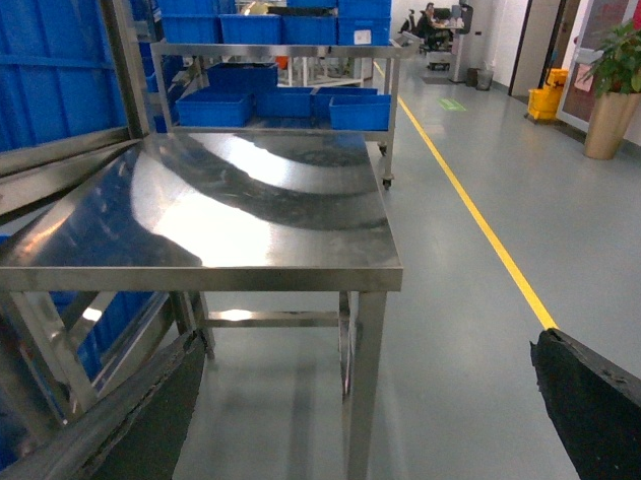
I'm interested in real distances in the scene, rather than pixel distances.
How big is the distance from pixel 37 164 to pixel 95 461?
0.806 meters

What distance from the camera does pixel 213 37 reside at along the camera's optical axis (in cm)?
246.9

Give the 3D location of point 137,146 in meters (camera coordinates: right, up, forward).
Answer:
(-0.429, 0.219, 0.972)

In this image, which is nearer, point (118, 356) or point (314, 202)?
point (314, 202)

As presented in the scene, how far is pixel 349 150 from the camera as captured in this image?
3.119 feet

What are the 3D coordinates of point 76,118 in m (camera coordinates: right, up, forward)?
(-0.527, 0.264, 0.898)

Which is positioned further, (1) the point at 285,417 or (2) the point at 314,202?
(1) the point at 285,417

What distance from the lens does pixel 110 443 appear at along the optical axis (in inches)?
2.51

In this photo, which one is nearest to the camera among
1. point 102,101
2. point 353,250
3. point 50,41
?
point 353,250

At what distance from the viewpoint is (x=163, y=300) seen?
1284 millimetres

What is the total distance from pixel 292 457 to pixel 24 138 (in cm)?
98.2

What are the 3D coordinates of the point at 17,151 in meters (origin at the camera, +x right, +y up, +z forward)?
(-0.497, 0.145, 0.684)

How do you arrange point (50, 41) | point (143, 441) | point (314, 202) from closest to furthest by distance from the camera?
point (143, 441) < point (314, 202) < point (50, 41)

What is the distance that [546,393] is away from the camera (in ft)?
0.305

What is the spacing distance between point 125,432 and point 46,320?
2.154 ft

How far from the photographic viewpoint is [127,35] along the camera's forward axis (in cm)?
94.1

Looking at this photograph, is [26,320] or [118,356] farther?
[118,356]

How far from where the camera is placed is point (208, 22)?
2.430m

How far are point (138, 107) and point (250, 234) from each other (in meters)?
0.630

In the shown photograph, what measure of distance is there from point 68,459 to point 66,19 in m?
1.043

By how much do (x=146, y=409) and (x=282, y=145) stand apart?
945 millimetres

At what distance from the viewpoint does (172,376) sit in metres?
0.081

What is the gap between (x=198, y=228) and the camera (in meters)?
0.610
